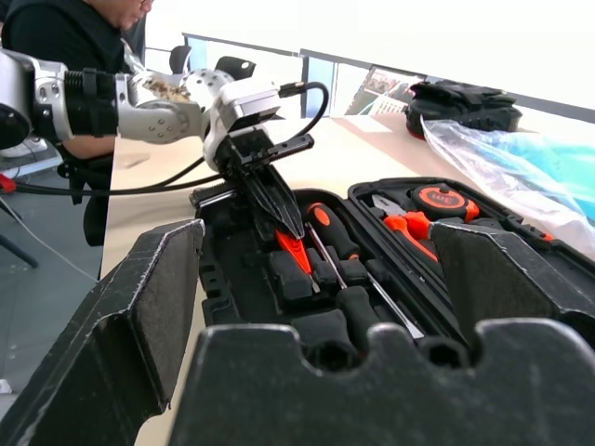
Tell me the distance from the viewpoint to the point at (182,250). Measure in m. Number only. 0.085
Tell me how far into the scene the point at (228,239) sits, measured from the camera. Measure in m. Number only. 0.319
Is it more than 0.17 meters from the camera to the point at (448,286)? No
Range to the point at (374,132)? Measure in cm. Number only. 66.5
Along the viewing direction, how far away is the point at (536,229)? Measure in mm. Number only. 323
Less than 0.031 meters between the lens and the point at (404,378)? No
